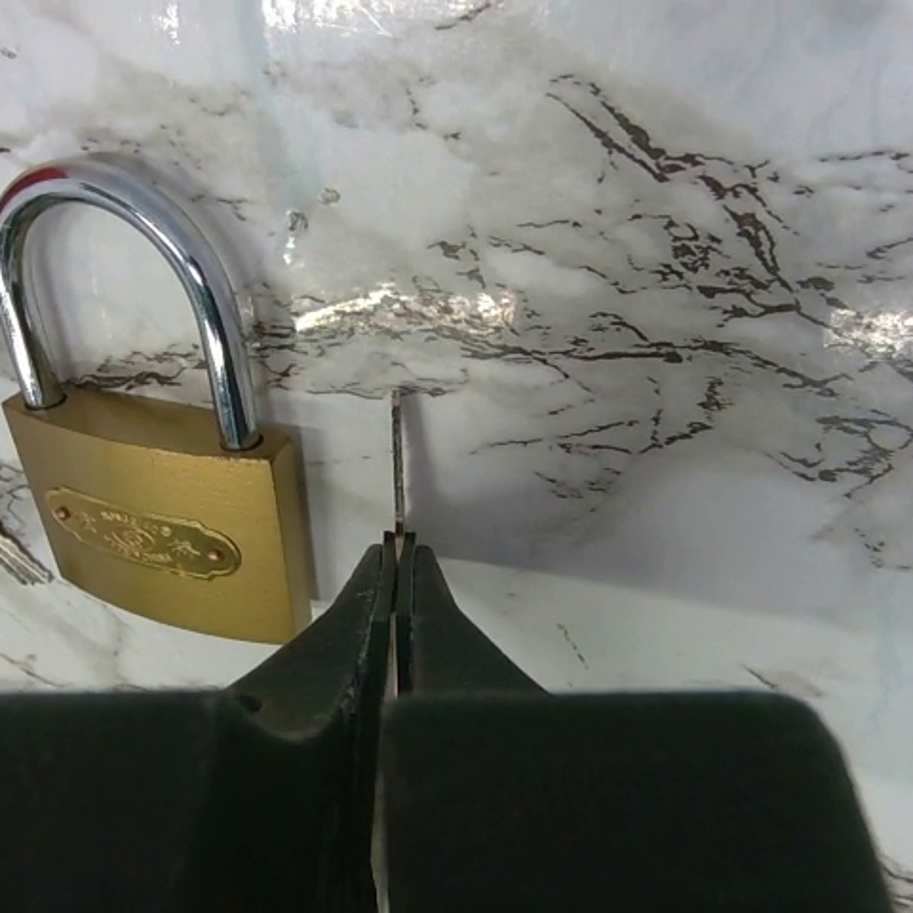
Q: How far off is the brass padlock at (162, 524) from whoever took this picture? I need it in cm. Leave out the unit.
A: 15.4
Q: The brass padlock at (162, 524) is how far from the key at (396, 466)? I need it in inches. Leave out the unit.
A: 2.0
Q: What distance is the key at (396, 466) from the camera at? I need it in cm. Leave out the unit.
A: 14.5
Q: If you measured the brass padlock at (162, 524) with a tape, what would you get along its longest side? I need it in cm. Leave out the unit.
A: 10.2
